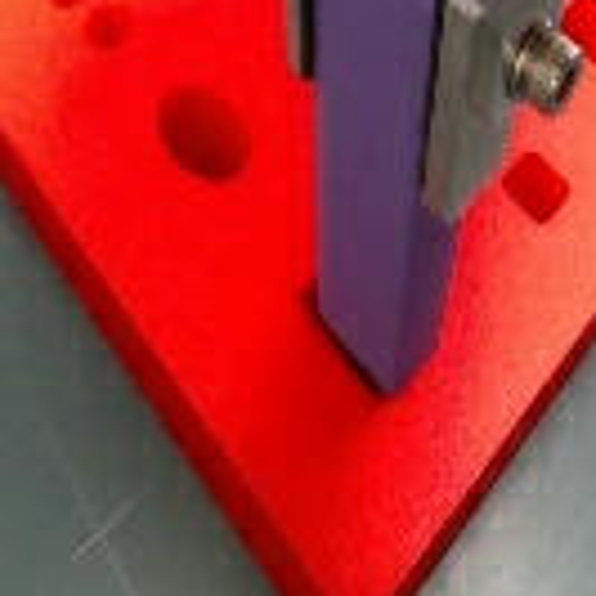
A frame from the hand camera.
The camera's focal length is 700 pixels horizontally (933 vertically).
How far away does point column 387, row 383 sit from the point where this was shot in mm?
~186 mm
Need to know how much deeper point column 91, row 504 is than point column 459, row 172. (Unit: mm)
~112 mm
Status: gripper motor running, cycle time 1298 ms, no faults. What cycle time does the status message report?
1298 ms
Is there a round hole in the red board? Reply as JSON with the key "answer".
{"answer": "yes"}
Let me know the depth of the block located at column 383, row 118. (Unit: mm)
~132 mm
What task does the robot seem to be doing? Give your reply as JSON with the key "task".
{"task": "inserting a purple peg into a hole in a red board, or pulling it out"}
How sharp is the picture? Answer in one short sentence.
The picture is rather soft and blurry, as if it were low resolution.
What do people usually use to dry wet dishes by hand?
A dish towel
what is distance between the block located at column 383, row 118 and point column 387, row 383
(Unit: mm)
~69 mm
